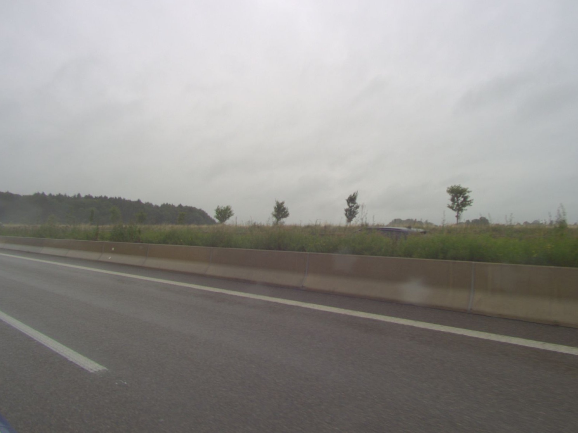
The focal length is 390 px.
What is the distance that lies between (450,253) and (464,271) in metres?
0.63

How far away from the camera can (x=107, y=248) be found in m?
15.2

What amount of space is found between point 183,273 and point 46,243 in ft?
41.2

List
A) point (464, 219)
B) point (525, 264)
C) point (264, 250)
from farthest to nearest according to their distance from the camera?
1. point (464, 219)
2. point (264, 250)
3. point (525, 264)

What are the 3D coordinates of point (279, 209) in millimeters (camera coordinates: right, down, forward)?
(-1047, -825, 43947)

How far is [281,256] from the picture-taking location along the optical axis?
30.0ft

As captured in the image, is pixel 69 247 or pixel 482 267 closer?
pixel 482 267

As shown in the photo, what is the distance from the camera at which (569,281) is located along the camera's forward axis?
5.44 metres

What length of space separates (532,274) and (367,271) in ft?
9.07

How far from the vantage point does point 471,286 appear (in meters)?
6.28

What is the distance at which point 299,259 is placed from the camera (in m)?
8.74

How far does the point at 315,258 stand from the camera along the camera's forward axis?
8.56 meters

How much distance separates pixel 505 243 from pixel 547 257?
0.81 meters

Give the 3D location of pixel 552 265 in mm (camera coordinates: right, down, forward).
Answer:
(3828, 691, 5579)

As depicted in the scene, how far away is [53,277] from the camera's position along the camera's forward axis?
1129 cm

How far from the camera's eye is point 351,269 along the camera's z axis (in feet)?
25.5

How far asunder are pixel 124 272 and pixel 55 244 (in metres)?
9.14

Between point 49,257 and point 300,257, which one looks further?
point 49,257

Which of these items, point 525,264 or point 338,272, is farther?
point 338,272

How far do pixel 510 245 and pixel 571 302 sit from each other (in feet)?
4.29

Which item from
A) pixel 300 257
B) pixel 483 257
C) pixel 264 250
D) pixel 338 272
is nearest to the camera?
pixel 483 257

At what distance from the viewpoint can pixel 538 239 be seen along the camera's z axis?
251 inches

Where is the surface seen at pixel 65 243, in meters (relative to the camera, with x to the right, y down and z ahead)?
(-10.49, 1.21, 18.22)
